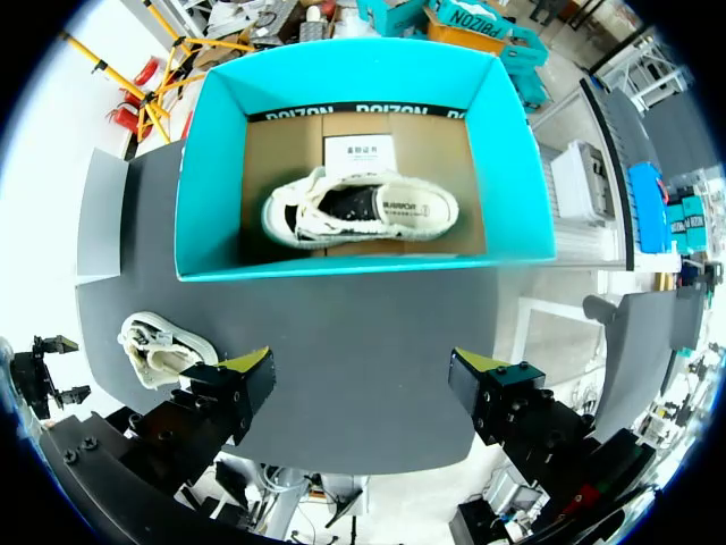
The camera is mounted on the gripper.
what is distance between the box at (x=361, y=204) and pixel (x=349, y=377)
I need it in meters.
About 0.256m
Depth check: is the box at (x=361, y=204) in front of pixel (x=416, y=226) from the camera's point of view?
Yes
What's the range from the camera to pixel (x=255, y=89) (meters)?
About 0.255m
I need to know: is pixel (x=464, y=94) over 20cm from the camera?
Yes
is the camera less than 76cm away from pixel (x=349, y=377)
Yes
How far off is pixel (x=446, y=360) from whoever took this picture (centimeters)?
About 35.1cm
